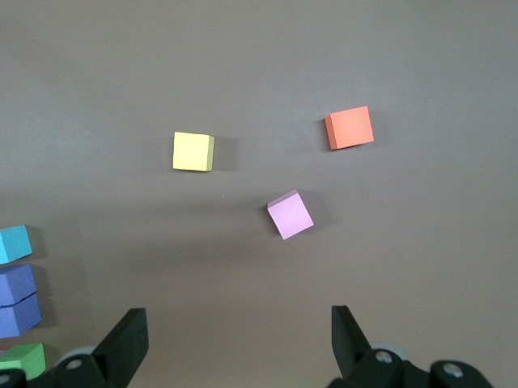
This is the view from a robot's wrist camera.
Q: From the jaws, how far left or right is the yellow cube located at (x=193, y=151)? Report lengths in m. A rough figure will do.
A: Something like 0.10 meters to the left.
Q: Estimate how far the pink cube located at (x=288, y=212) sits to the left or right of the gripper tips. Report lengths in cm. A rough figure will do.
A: Something like 6 centimeters to the right.
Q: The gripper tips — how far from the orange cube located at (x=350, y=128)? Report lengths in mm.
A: roughly 420 millimeters
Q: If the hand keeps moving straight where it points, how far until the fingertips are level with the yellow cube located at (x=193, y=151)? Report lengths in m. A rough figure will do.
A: Approximately 0.38 meters.
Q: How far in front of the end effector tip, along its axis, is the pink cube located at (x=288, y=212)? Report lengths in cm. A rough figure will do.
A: 37 centimeters or so.
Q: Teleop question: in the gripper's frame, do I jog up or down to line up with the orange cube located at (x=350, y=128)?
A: The gripper should go up.
